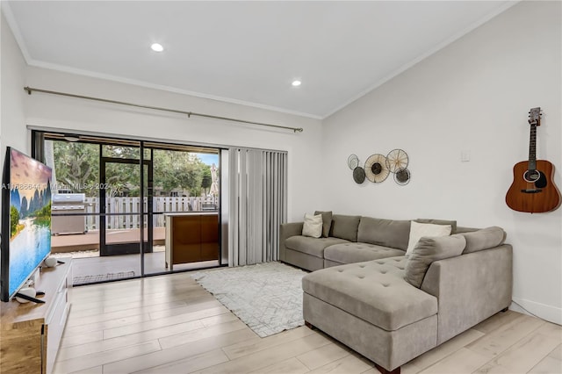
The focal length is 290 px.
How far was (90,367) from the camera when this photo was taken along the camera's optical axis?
1.96 m

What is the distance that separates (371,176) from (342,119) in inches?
48.5

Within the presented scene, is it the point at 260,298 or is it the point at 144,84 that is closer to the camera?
the point at 260,298

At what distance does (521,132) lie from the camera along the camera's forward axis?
115 inches

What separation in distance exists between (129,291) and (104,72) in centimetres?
265

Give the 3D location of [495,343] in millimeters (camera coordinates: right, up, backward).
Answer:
(1693, -1236, -2291)

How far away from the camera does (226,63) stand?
360 centimetres

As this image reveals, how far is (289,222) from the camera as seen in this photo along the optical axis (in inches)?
203

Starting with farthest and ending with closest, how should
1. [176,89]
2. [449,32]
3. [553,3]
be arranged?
[176,89], [449,32], [553,3]

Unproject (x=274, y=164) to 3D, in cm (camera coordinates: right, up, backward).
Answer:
(-11, 39, -503)

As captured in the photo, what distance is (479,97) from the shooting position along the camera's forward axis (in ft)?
10.7

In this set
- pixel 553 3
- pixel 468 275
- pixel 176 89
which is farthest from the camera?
pixel 176 89

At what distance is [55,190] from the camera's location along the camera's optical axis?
3727 millimetres

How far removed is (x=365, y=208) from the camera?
4695 mm

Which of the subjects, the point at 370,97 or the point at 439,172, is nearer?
the point at 439,172

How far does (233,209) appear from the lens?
460cm

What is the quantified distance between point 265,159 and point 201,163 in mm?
1219

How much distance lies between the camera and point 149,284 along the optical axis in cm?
369

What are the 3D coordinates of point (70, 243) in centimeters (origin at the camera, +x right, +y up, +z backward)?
(-304, -82, -420)

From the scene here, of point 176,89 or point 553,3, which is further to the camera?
point 176,89

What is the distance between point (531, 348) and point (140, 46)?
4.49 m

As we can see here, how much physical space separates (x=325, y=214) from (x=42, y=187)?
3.69 metres

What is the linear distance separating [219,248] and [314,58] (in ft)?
10.5
